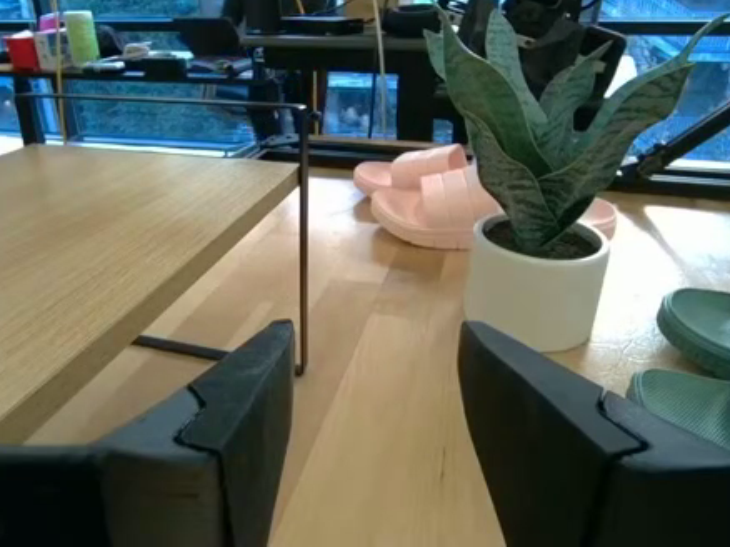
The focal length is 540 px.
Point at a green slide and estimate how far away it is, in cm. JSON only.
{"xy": [729, 329], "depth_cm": 36.7}
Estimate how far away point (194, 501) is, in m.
0.050
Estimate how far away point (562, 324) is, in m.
0.397
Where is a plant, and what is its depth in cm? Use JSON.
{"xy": [547, 164], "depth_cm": 34.2}
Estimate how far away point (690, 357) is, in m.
0.367
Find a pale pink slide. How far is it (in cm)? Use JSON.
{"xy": [377, 174], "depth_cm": 66.6}
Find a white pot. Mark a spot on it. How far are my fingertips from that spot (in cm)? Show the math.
Where the fingertips would meet: pixel (381, 347), depth ≈ 11.0 cm
White pot: pixel (532, 296), depth ≈ 38.3 cm
Ahead = object depth − fingertip depth = 38.3 − 11.0 = 27.3 cm
Right of the fingertips ≈ 13.3 cm
Down from the fingertips ≈ 1.2 cm
Total distance = √(ahead² + right² + down²) = √(27.3² + 13.3² + 1.2²) = 30.4 cm
